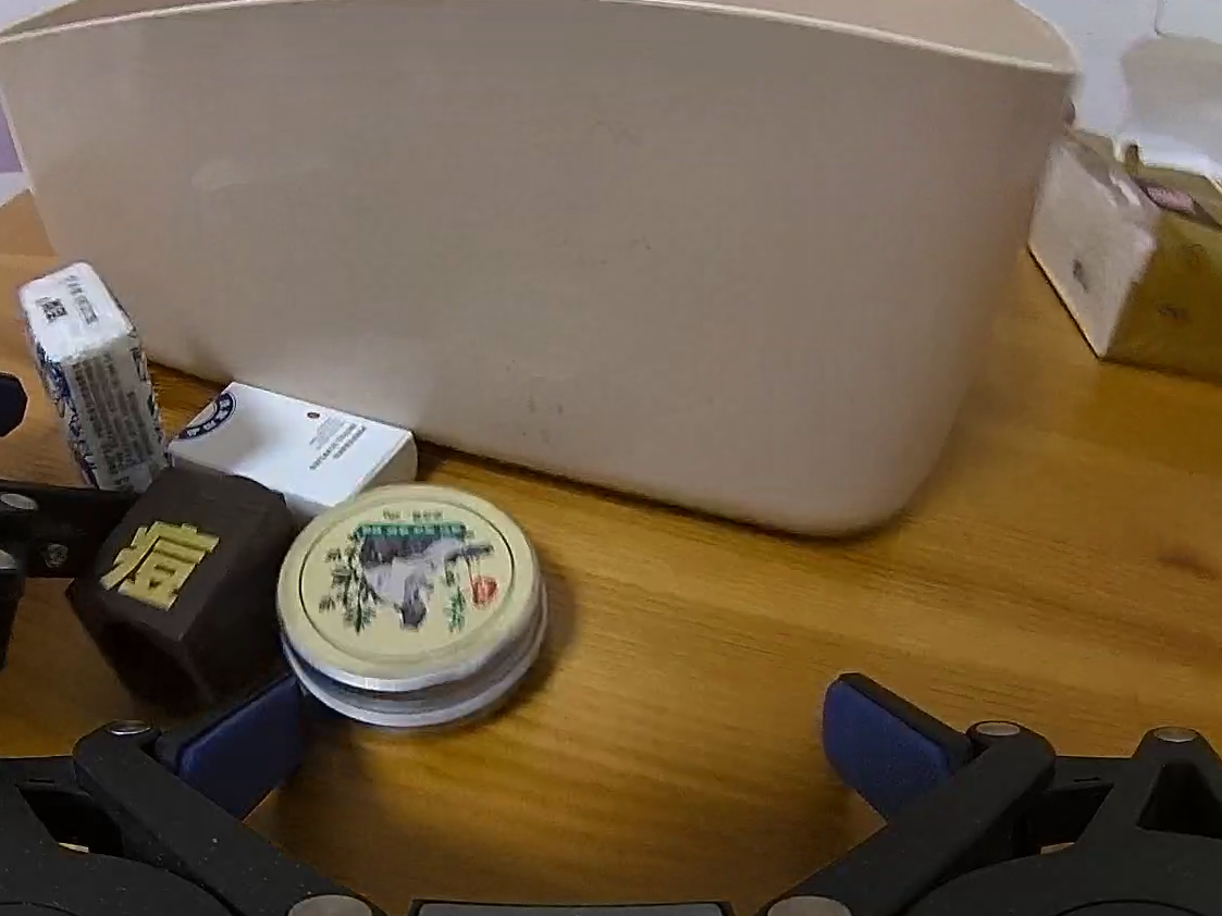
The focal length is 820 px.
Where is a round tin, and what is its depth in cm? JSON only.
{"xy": [409, 593], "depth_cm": 15.3}
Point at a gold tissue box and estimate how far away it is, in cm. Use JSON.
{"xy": [1204, 272], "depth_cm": 22.1}
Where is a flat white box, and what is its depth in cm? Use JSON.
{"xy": [295, 452], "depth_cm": 19.3}
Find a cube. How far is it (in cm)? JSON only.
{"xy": [186, 582], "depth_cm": 14.0}
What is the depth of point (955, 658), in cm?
16.7
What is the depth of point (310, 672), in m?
0.15
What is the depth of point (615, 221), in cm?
13.8
